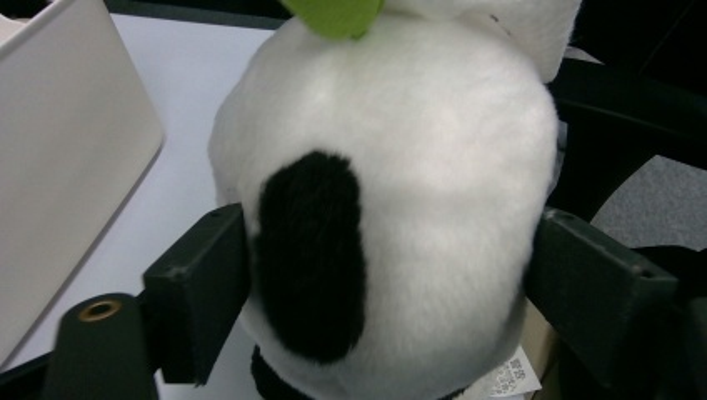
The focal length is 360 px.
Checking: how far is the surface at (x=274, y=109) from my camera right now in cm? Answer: approximately 10.3 centimetres
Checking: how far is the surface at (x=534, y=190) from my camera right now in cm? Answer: approximately 8.3 centimetres
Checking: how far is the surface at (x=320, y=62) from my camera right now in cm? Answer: approximately 9.9 centimetres
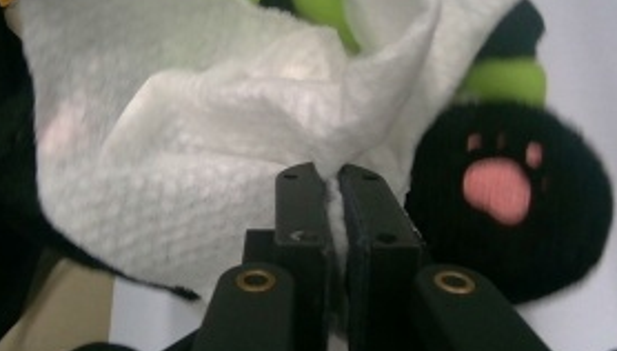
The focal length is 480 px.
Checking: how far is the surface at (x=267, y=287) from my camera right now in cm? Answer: approximately 6.9 centimetres
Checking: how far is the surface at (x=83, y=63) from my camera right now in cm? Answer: approximately 12.4 centimetres
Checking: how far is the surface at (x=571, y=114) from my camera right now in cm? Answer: approximately 25.4 centimetres
